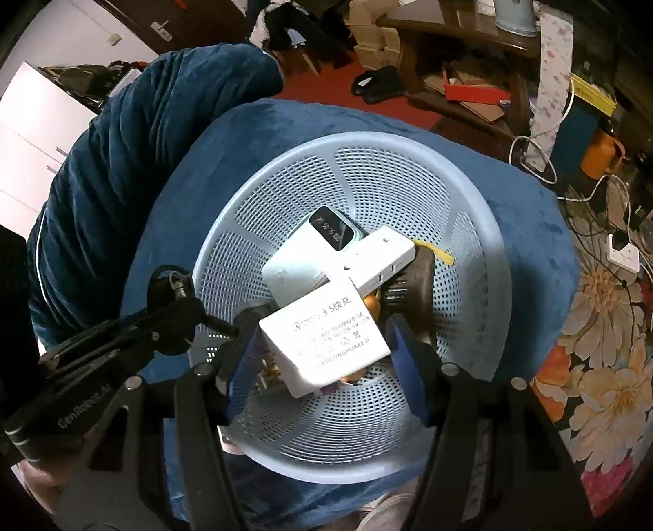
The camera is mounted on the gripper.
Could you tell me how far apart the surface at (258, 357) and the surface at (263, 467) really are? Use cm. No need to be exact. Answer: around 20 cm
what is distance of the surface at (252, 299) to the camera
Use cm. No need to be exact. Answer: around 26 cm
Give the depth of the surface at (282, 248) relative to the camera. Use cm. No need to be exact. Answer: around 24 cm
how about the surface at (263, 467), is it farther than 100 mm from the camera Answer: yes
